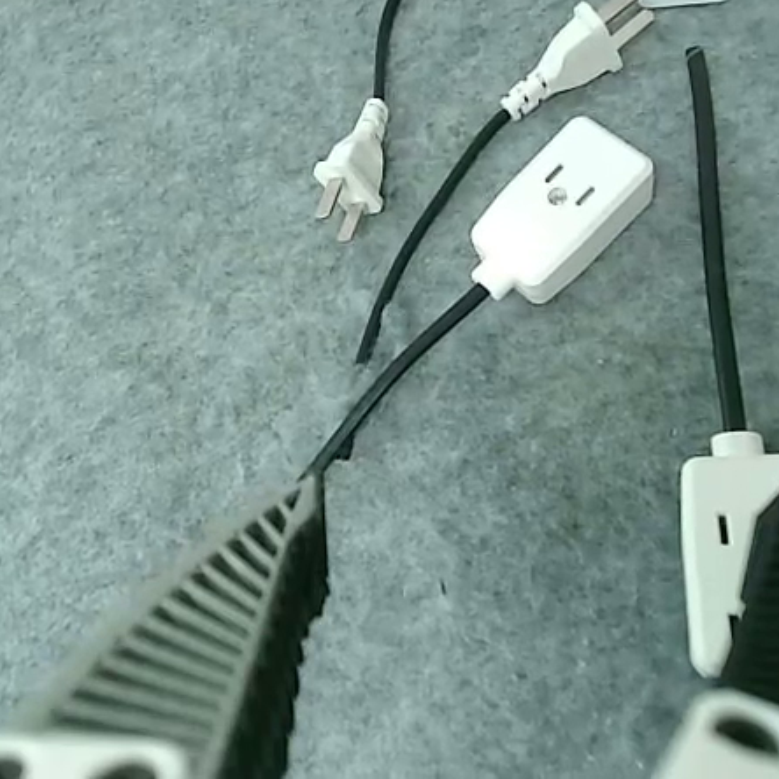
Q: narrower than 50 millimetres, the white plug at 585,186? Answer yes or no.
A: Yes
Q: What is the true length of the white plug at 585,186, not its size in pixels? Roughly is fine. Say it as you would aloud.
A: Fifty-seven millimetres
Q: Find the distance between the white plug at 585,186 and the camera. Roughly is fine. Say it as you would aloud.
A: Two hundred twenty-eight millimetres
